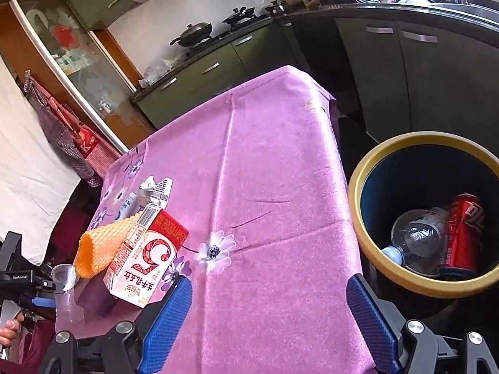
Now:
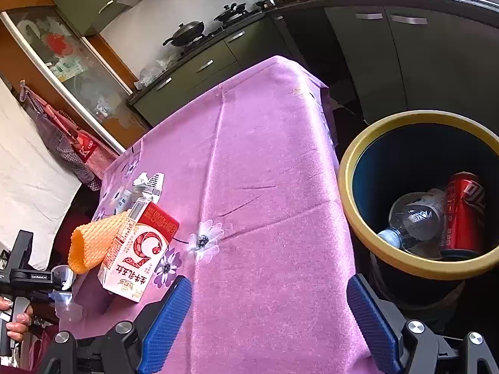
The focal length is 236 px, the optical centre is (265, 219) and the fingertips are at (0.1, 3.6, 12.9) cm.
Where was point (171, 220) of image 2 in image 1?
[180, 228]
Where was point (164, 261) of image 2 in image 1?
[173, 269]
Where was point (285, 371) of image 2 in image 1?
out of view
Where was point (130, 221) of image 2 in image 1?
[139, 227]
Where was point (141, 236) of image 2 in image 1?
[151, 243]
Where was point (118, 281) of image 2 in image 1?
[125, 286]
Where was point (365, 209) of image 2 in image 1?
[370, 225]
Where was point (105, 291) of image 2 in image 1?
[110, 296]
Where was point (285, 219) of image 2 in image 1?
[299, 235]
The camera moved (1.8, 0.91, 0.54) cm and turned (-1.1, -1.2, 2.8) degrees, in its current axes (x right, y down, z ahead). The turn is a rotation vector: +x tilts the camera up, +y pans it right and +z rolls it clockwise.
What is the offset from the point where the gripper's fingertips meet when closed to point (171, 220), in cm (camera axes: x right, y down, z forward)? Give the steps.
Match in image 1: (180, 228)
Lens distortion: too large to triangulate
Depth by eye ~ 26.4 cm
Right of the camera ~ -11.1 cm
Down from the camera ~ 0.2 cm
Offset = (right, down, depth) - fingertips = (-11.1, 0.2, 26.4) - (0.1, 3.6, 12.9) = (-11.2, -3.4, 13.5) cm
Between the fingers? no
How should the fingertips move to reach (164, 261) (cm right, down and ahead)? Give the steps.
Match in image 1: (173, 269)
Lens distortion: too large to triangulate
Depth by eye ~ 25.4 cm
Right of the camera ~ -11.7 cm
Down from the camera ~ 5.0 cm
Offset = (right, down, depth) - fingertips = (-11.7, 5.0, 25.4) - (0.1, 3.6, 12.9) = (-11.8, 1.4, 12.5) cm
Between the fingers? no
